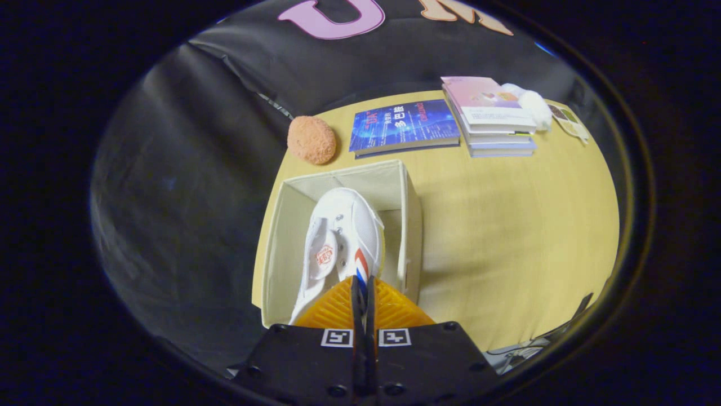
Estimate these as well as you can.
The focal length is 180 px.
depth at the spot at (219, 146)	463 mm.
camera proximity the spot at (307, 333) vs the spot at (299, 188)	The spot at (307, 333).
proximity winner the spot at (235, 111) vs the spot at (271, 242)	The spot at (271, 242).
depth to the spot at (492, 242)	278 mm.
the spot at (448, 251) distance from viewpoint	310 mm.
